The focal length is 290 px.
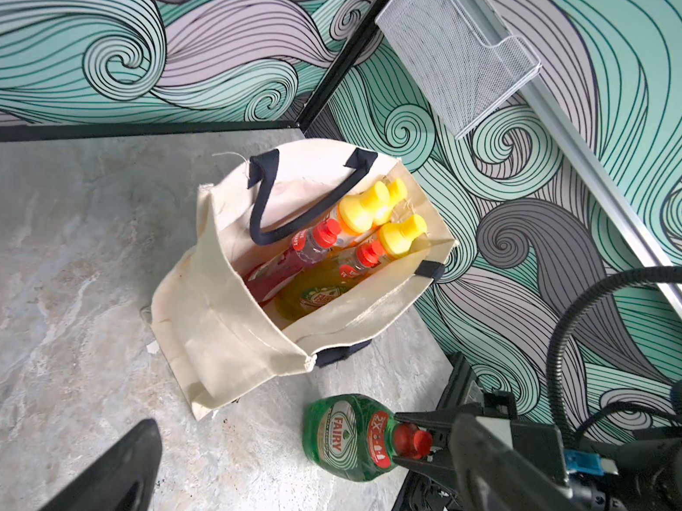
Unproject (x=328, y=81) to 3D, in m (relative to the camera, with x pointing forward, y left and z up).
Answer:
(0.756, 0.037, 0.417)

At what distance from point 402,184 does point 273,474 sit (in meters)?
0.41

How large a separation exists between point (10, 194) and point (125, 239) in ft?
0.42

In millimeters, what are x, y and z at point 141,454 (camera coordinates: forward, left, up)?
(74, 56, -52)

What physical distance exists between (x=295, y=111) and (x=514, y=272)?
65.2cm

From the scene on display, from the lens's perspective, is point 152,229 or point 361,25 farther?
point 361,25

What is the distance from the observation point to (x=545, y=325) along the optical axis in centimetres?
70.3

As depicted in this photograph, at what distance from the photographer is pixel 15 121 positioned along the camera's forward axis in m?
0.35

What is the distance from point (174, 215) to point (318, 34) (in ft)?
1.54

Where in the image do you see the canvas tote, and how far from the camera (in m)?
[218,318], 0.232 m

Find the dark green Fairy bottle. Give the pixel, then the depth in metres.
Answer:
(345, 435), 0.361 metres

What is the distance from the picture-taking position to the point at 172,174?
469 mm

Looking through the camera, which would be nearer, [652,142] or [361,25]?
[652,142]

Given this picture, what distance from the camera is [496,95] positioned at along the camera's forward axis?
1.858 feet

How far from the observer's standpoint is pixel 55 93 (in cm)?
36.3

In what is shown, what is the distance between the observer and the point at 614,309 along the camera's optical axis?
0.64 meters

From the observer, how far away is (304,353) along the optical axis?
0.646ft

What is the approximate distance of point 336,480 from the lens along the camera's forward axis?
1.414 ft

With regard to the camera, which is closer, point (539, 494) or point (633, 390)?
point (539, 494)
